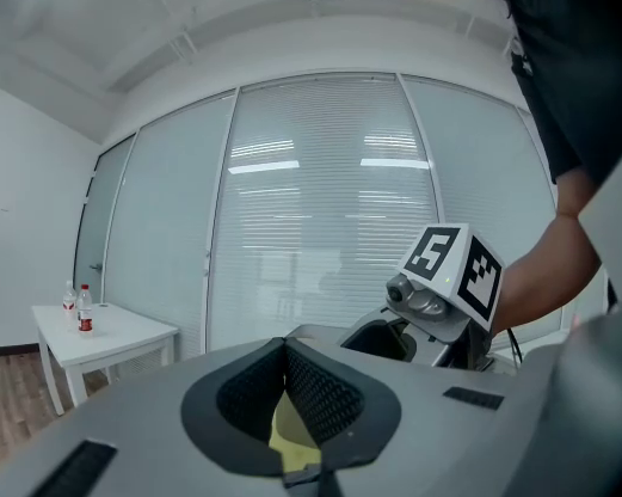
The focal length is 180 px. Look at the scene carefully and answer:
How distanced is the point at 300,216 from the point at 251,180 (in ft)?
1.078

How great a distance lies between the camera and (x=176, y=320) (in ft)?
2.562

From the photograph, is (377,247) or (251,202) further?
(251,202)

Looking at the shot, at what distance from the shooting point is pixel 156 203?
89.5 cm

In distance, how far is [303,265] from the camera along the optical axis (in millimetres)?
778

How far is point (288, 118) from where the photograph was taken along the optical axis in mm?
896

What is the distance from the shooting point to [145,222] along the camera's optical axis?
886 millimetres

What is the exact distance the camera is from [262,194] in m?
0.842

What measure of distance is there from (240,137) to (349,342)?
1.128 metres

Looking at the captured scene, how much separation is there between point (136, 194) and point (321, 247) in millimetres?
1367

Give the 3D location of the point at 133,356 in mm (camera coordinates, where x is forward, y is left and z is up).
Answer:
(464, 718, -457)

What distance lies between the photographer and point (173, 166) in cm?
92.4

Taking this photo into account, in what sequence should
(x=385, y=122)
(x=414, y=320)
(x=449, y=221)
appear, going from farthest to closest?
(x=385, y=122)
(x=449, y=221)
(x=414, y=320)

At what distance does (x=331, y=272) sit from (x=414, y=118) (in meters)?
0.954

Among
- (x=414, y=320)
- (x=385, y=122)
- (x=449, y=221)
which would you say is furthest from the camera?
(x=385, y=122)

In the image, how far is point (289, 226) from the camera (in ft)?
2.648

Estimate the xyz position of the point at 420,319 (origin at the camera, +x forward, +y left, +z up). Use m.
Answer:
(0.150, -0.102, -0.064)

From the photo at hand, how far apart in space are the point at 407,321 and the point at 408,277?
0.145ft

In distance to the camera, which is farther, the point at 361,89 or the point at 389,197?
the point at 361,89

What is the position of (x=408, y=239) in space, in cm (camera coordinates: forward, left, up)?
(75.2, -42.5, 3.9)

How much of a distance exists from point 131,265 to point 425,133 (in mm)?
1939

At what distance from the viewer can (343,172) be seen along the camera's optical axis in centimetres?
82.0

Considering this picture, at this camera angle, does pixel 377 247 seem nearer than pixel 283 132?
Yes
